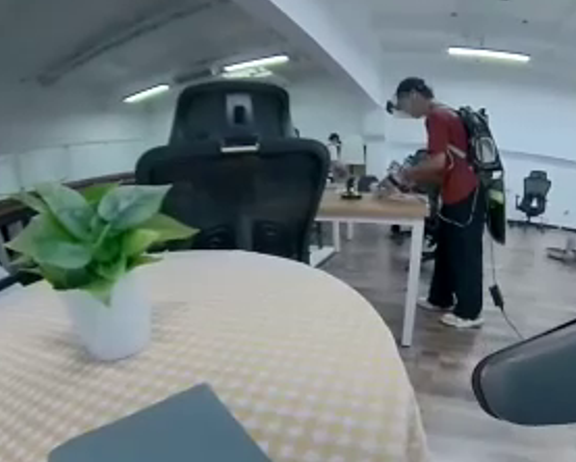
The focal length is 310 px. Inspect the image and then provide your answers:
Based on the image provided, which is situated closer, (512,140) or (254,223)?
(254,223)

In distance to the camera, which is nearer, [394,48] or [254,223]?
[254,223]

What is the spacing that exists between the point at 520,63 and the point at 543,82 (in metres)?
0.476

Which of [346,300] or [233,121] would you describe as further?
[233,121]

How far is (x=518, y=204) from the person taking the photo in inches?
178.91

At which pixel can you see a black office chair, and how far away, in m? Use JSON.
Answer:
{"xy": [242, 180], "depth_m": 0.892}

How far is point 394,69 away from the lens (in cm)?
525.9

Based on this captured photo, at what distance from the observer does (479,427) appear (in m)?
0.915

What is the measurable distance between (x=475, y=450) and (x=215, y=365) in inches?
43.66

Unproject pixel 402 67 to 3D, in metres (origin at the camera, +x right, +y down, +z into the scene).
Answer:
(1.759, -2.868, 5.194)

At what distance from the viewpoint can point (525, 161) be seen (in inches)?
179.54

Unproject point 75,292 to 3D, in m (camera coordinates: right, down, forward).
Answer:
(-0.217, 0.048, 0.305)

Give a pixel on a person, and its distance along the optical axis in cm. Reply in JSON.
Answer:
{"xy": [450, 211], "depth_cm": 174.0}

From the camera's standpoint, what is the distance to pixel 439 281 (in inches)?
76.86

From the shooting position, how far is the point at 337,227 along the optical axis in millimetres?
3802

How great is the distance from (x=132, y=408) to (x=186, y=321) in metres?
0.174

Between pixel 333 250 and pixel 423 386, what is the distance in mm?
2364

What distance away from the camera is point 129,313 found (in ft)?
1.123

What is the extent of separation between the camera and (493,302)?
2051 millimetres
